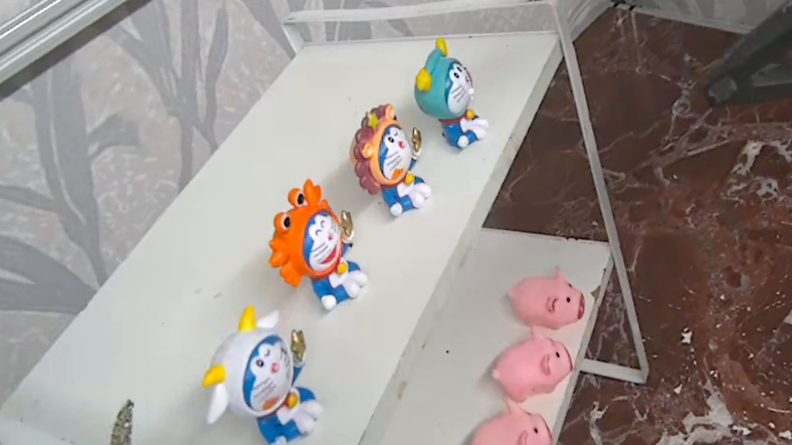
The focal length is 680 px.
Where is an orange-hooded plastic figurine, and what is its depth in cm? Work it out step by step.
Location: (309, 233)
Endpoints: (279, 214), (362, 289)
Size in pixels = sqrt((362 - 279)^2 + (289 - 214)^2) = 112 px
Physical size ≈ 4.7 cm
Distance = focal length * physical size / size in pixels = 680 * 4.7 / 112 = 28.5 cm
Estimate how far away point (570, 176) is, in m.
0.80
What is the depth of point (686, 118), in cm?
80.5
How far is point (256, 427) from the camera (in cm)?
26.5
